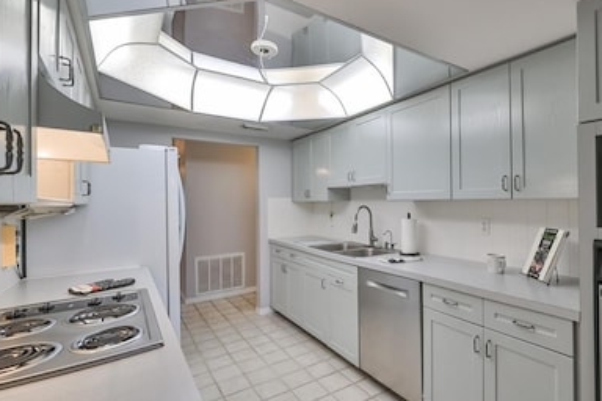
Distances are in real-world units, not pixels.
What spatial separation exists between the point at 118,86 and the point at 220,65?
863mm

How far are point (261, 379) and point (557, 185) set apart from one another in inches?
94.1

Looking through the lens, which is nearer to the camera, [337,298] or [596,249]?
[596,249]

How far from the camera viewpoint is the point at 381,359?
2271 millimetres

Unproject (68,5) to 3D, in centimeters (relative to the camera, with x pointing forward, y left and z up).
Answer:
(162, 99, 86)

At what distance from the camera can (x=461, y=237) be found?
2422 mm

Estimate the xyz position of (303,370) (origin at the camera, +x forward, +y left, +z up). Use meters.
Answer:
(2.69, -0.06, -1.35)

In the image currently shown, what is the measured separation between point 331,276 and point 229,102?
1.87 m

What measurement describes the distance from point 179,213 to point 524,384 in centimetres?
250

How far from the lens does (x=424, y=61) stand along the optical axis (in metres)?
2.26

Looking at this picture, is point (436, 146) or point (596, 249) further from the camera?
point (436, 146)

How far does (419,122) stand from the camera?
239 cm

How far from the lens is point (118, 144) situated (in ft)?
11.6

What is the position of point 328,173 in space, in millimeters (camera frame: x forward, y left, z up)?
(3528, -339, 293)

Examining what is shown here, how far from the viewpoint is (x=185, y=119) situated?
342cm

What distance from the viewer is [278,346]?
10.3ft

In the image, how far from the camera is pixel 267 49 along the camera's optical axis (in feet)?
9.42

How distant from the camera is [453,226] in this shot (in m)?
2.49

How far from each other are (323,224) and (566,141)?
9.39 ft

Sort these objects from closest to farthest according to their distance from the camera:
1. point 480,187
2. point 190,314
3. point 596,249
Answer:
point 596,249 < point 480,187 < point 190,314

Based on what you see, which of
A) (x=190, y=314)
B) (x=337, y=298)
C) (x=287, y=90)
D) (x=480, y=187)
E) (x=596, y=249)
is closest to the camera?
(x=596, y=249)

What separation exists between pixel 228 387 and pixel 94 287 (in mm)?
1178

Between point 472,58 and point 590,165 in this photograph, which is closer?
point 590,165
